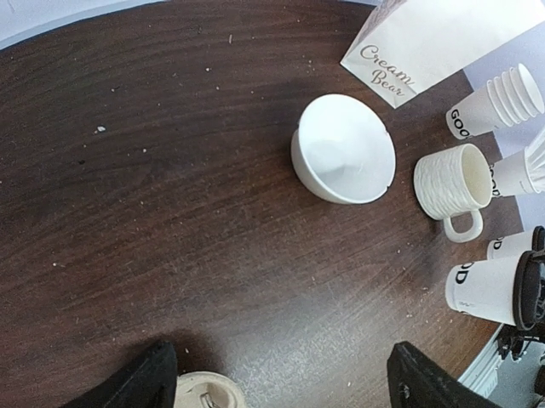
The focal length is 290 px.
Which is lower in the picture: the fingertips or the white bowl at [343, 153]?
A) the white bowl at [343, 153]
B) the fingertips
B)
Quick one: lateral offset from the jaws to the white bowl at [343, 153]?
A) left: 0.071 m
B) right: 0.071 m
B)
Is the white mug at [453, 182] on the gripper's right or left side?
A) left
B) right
B)
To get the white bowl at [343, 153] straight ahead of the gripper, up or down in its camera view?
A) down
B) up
B)
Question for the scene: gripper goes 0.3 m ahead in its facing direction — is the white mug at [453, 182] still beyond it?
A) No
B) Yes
A)
